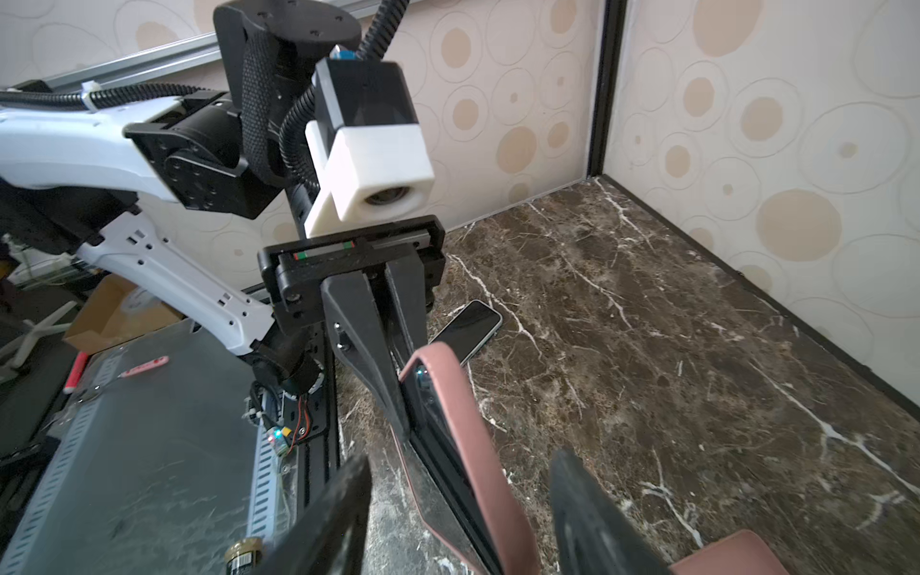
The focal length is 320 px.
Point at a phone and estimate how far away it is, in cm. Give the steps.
Position in the image: (474, 326)
Endpoints: (455, 317), (483, 345)
Span in the image = sqrt((483 - 455)^2 + (345 - 317)^2) = 40 px
Real span: about 7.2 cm
Depth = focal length * real span / span in the image = 320 * 7.2 / 40 = 57.6 cm
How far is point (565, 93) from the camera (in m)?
0.73
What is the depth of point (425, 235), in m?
0.20
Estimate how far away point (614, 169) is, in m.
0.81
